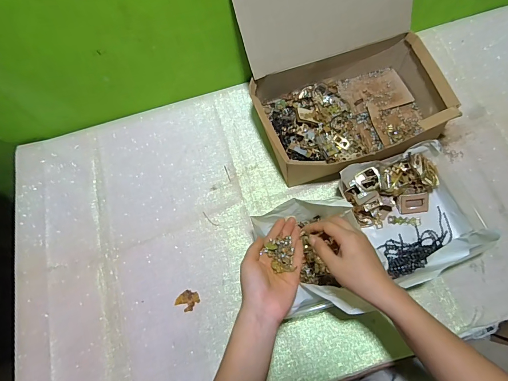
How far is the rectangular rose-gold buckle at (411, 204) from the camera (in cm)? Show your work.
Opposite edges: (397, 204), (428, 202)
Actual span ~ 5.8 cm
Span in pixels = sqrt((428 - 397)**2 + (204 - 202)**2) = 31 px
Focal length ~ 330 px
Distance = focal length * actual span / span in pixels = 330 * 5.8 / 31 = 61.7 cm
